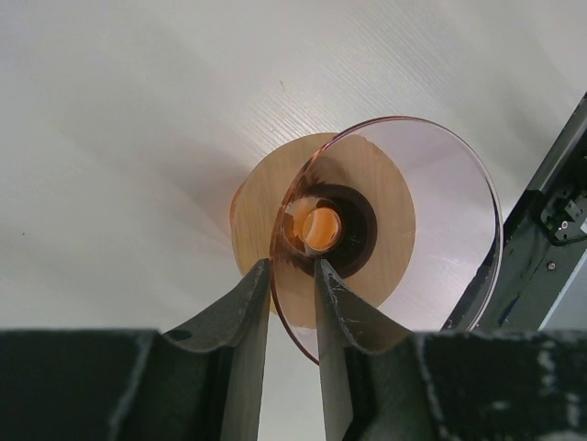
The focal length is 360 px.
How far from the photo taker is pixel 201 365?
47 millimetres

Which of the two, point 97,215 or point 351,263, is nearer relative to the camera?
point 351,263

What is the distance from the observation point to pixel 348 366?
64 mm

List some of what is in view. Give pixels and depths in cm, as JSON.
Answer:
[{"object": "dripper", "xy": [394, 210], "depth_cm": 21.0}]

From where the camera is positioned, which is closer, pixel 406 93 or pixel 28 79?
pixel 28 79

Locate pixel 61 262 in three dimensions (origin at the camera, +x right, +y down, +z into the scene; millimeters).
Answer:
(-200, 33, 302)

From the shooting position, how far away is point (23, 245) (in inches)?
11.51

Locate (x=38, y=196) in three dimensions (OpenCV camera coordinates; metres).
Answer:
(-0.213, -0.022, 0.292)

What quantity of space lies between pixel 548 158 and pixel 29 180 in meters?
0.56

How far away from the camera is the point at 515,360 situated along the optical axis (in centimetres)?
3.3

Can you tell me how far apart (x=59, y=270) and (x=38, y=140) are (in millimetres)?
109

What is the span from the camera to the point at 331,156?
0.643 feet

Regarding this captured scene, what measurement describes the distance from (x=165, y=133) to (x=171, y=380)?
0.30 meters

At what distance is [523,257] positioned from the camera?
0.45 metres

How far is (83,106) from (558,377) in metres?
0.35

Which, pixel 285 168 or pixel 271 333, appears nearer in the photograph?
pixel 285 168

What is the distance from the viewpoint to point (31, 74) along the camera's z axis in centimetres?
28.2

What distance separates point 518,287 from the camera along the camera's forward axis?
1.476 feet
